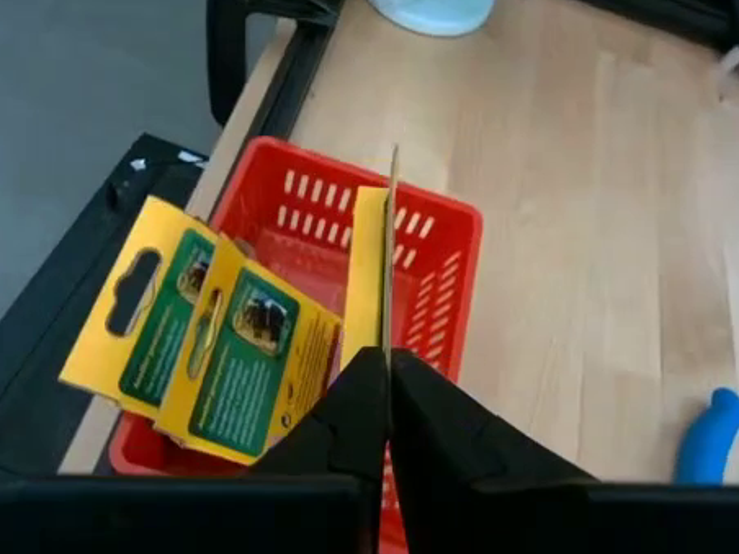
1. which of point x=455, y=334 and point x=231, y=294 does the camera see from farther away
That would be point x=455, y=334.
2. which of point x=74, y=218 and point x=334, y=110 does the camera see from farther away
That would be point x=74, y=218.
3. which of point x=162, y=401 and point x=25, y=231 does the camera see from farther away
That would be point x=25, y=231.
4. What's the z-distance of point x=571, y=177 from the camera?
It's 36.1 cm away.
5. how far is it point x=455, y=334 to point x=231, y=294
Approximately 9.7 cm.
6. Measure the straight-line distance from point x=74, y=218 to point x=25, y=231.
The distance is about 10.8 cm.
